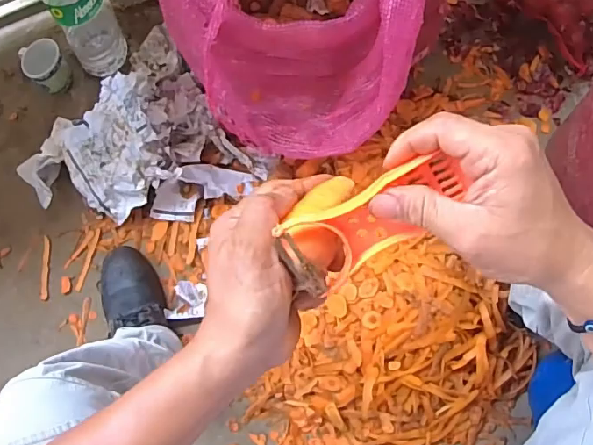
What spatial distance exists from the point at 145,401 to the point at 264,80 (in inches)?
22.33

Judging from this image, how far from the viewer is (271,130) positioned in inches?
31.18

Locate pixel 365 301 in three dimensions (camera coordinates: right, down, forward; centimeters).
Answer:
(9.7, 11.4, 77.0)

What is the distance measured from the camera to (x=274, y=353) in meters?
0.328

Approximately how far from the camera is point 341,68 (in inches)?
28.28

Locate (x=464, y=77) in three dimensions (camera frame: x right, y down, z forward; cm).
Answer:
(31.9, -27.2, 96.7)

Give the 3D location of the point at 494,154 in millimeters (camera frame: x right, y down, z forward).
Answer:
(103, -34, 268)

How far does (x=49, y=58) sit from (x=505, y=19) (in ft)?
3.020

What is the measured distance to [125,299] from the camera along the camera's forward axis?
830 millimetres

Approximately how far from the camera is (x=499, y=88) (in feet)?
3.139

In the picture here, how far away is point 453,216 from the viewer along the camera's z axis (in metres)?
0.284

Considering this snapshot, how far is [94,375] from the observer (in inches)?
17.18

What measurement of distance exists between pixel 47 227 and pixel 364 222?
0.798m

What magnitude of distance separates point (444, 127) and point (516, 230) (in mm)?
68

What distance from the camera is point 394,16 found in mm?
600

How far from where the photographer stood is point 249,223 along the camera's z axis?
0.316 metres
